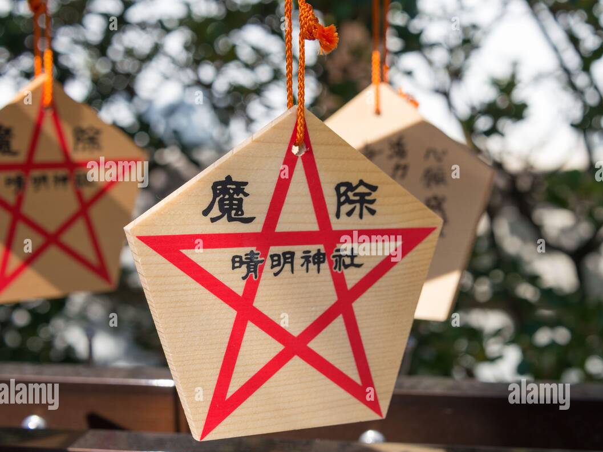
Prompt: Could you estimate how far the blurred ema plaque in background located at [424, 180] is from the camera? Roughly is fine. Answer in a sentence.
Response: In this image, the depth of the blurred ema plaque in background located at [424, 180] is roughly 40 cm.

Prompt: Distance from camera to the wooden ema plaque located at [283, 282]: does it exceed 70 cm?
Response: no

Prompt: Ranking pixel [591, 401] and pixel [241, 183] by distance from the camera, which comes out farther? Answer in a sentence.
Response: Looking at pixel [591, 401] and pixel [241, 183], the one further back is pixel [591, 401].

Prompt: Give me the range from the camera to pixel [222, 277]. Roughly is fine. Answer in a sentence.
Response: The depth at pixel [222, 277] is 28 cm.

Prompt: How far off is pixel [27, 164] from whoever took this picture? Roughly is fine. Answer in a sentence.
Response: Along the camera's viewing axis, pixel [27, 164] is 39 cm out.

